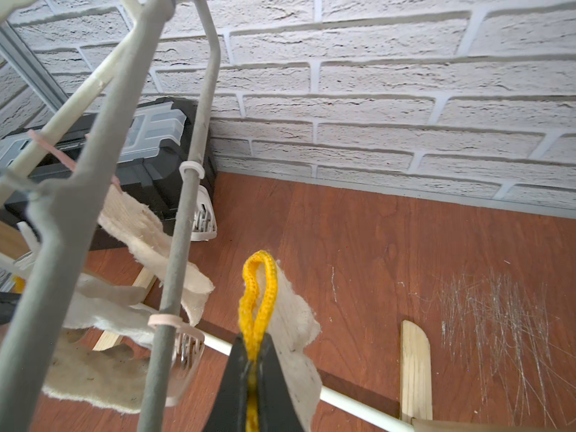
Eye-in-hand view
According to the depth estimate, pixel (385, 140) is 16.4 inches from the camera.
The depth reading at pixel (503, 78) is 12.9 inches.
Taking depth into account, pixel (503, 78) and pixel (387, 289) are 11.2 inches apart.
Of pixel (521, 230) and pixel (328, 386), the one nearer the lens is pixel (328, 386).
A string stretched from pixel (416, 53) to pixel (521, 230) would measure 12.0 inches.
